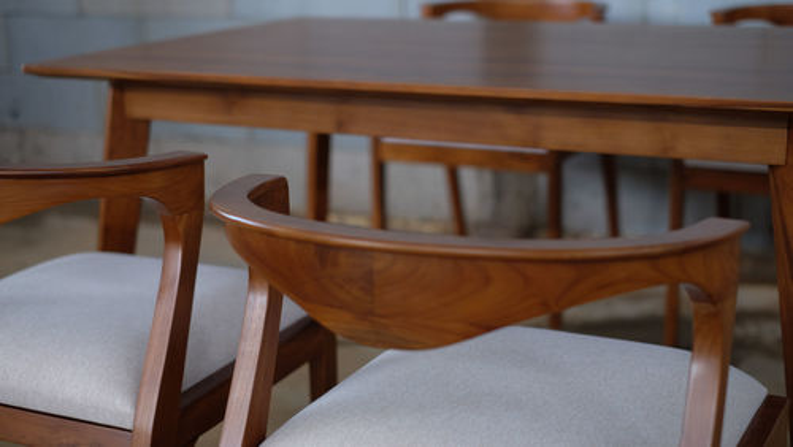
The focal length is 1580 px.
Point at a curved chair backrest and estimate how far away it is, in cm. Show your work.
Location: (455, 271)
Endpoints: (232, 243), (731, 281)
Span in the image = √((731 - 232)² + (281 - 243)²) = 500 px
Actual span ≈ 56.4 cm
Depth = focal length × actual span / span in the image = 1580 × 56.4 / 500 = 178.2 cm
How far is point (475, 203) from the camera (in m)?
4.349
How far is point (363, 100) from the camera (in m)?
2.550
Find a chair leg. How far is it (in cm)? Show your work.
Location: (674, 225)
Endpoints: (670, 344), (678, 160)
Span in the image = √((678 - 670)² + (344 - 160)²) = 184 px
Actual span ≈ 38.1 cm
Depth = focal length × actual span / span in the image = 1580 × 38.1 / 184 = 327.2 cm
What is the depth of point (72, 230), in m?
4.345
